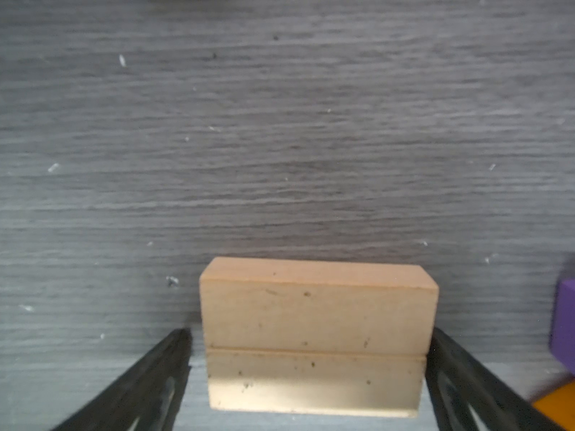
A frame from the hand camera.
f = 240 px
The range from the camera to the spot at pixel 537,45 is 66 mm.
The estimated distance from the spot at pixel 216,168 to the spot at pixel 261,171 is 15 mm.
The spot at pixel 83,167 lies at a distance from the spot at pixel 294,366 of about 96 mm.
